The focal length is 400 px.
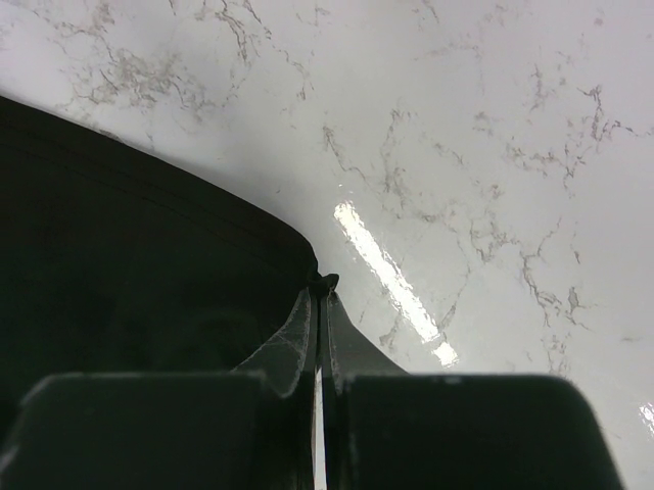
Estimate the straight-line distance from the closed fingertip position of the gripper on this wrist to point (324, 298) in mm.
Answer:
15

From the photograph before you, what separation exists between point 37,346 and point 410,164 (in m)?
0.187

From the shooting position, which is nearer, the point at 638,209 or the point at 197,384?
the point at 197,384

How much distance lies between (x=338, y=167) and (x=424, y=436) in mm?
156

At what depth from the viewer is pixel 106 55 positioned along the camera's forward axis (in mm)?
164

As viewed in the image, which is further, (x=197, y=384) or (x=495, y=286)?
(x=495, y=286)

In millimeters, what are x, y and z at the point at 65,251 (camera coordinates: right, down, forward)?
(-114, 2, 174)

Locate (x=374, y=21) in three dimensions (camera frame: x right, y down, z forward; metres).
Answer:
(0.021, -0.096, 0.170)

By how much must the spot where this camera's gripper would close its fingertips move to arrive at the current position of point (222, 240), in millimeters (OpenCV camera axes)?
(-44, -23, 28)

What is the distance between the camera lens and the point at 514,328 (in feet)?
0.649

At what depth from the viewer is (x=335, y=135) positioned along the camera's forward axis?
17.6 cm

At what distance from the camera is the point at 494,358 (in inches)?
7.85

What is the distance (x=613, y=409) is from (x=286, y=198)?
0.205 meters

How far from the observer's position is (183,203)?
0.174 meters

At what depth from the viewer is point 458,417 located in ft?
0.104

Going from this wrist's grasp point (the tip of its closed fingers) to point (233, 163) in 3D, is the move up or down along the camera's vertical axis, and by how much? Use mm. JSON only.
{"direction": "up", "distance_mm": 57}

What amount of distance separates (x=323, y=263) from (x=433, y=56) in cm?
10.4

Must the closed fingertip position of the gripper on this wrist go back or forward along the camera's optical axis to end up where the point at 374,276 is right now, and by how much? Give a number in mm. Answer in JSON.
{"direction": "forward", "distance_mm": 39}

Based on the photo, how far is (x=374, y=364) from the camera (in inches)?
3.20

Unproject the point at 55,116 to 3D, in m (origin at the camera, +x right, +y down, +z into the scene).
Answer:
(-0.113, -0.054, 0.165)

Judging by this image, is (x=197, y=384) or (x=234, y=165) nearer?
(x=197, y=384)

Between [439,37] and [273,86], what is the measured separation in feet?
0.249

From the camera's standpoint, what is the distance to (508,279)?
0.194 metres

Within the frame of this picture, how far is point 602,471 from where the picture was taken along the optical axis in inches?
1.15

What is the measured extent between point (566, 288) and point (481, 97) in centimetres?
10.3
